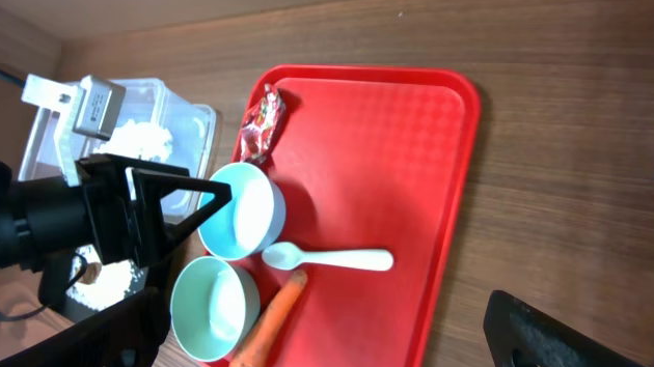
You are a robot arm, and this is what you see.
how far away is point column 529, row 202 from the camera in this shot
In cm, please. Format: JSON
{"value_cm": 31.7}
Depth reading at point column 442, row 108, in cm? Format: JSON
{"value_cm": 36.8}
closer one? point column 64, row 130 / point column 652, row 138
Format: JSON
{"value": "point column 64, row 130"}
